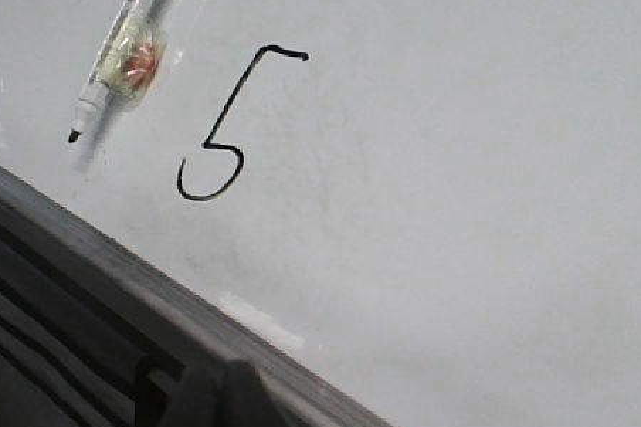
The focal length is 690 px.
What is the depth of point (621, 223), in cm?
25.1
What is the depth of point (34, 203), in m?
0.443
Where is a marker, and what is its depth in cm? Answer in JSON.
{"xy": [114, 67], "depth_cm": 41.3}
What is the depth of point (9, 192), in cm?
46.1
